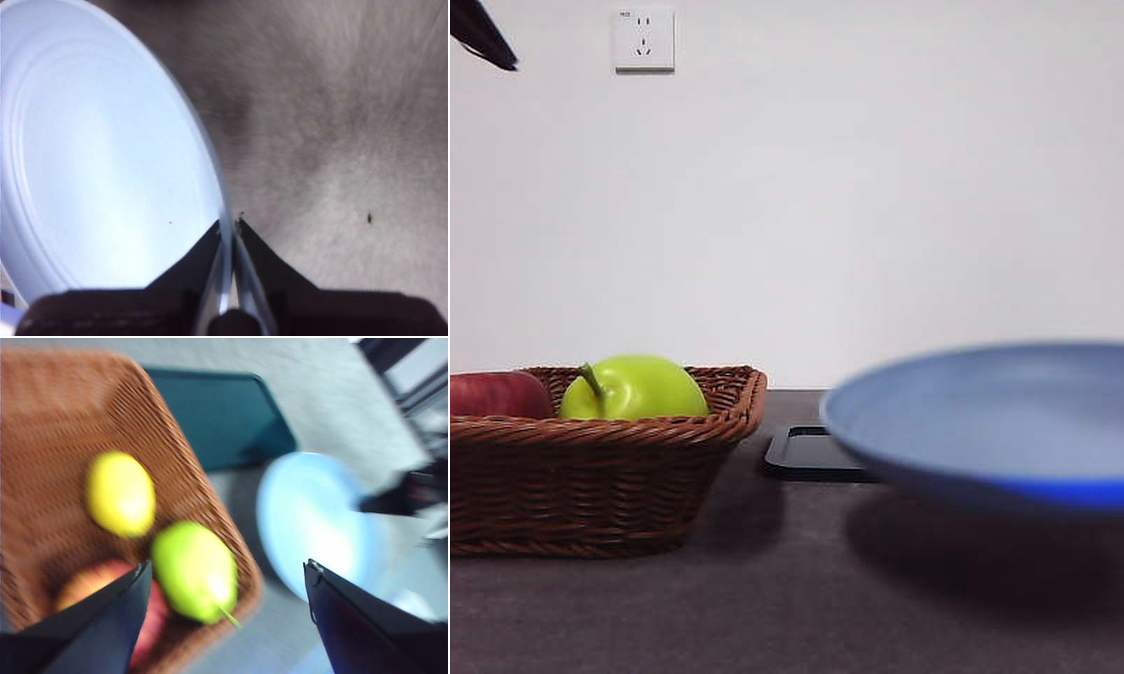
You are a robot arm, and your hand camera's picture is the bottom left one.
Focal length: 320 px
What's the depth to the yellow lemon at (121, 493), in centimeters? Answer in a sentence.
Looking through the camera, the yellow lemon at (121, 493) is about 27.8 centimeters away.
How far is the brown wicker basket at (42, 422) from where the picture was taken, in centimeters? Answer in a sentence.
The z-distance from the camera to the brown wicker basket at (42, 422) is 31.9 centimeters.
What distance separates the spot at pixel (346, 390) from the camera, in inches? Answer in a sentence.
The camera sees the spot at pixel (346, 390) at a depth of 30.7 inches.
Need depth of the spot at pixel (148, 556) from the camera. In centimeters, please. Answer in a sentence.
From the viewpoint of this photo, the spot at pixel (148, 556) is 32.3 centimeters away.
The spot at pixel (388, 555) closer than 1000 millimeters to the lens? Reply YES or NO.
YES
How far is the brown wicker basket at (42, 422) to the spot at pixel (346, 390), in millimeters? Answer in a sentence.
A string stretched from the brown wicker basket at (42, 422) to the spot at pixel (346, 390) would measure 691 millimeters.
